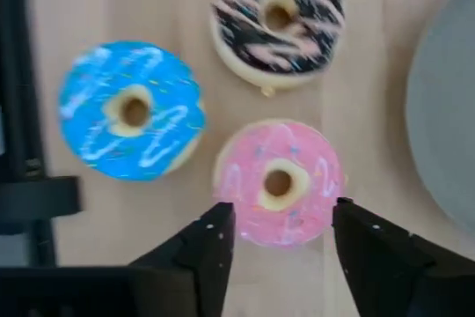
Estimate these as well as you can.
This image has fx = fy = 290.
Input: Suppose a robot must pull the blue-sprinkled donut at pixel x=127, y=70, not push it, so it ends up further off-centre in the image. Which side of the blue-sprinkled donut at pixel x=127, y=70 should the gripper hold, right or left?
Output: Left
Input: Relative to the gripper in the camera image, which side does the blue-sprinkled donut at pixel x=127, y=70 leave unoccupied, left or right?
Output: Right
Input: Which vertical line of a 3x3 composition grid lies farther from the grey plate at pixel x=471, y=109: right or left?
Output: Left
